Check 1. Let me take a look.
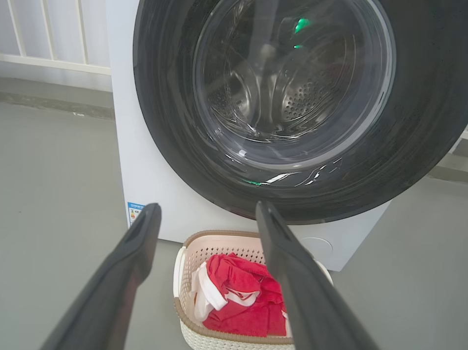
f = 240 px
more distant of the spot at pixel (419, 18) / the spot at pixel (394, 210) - The spot at pixel (394, 210).
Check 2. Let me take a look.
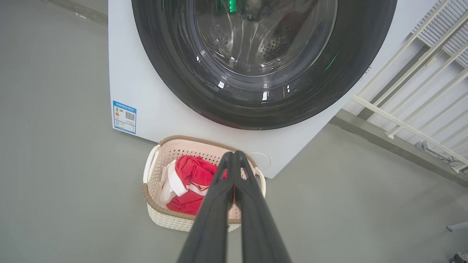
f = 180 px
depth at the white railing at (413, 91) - 1295 mm.
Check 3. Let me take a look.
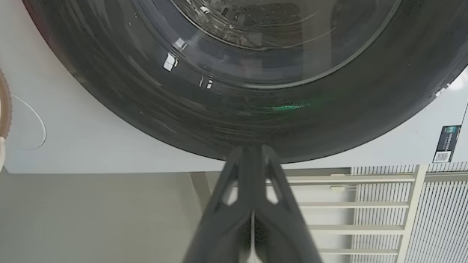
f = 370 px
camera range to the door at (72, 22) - 406 mm.
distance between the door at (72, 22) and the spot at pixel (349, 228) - 1800 mm.
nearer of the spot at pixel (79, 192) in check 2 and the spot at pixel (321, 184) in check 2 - The spot at pixel (79, 192) in check 2.
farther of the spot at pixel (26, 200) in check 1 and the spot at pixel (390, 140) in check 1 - The spot at pixel (26, 200) in check 1.
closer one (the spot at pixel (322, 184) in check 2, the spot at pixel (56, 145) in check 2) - The spot at pixel (56, 145) in check 2.
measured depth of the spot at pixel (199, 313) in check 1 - 484 mm.
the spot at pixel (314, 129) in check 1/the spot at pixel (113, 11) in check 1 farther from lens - The spot at pixel (314, 129) in check 1.
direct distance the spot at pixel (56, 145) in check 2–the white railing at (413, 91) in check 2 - 2088 mm.
